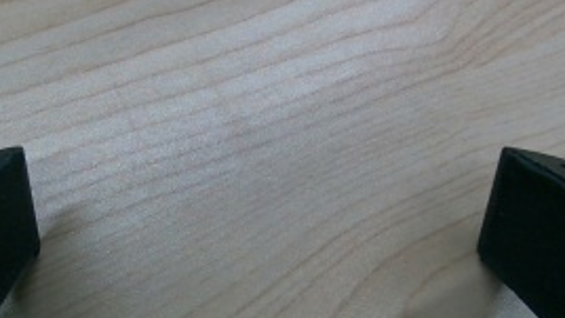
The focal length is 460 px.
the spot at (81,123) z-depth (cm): 10.2
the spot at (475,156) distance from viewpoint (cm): 11.1
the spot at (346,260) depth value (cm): 9.7
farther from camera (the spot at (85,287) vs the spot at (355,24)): spot at (355,24)
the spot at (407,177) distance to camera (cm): 10.6
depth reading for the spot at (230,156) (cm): 10.3
